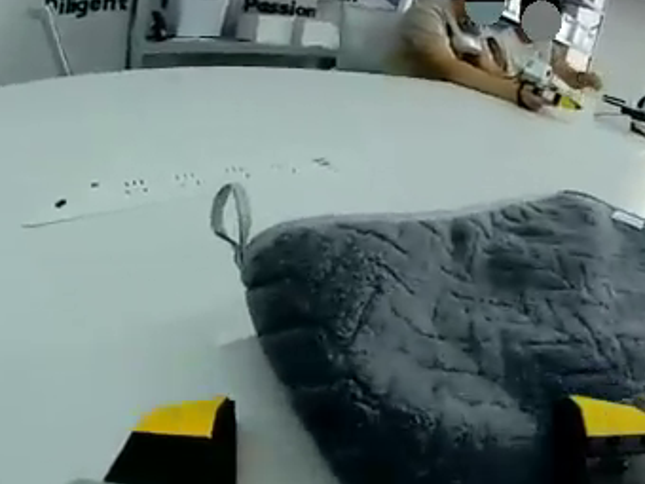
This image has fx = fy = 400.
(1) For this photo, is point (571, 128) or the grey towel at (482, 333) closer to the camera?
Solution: grey towel at (482, 333)
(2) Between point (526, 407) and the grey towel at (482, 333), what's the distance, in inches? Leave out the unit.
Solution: 1.4
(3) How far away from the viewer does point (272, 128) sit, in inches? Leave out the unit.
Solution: 17.9
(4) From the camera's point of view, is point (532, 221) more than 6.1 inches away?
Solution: yep
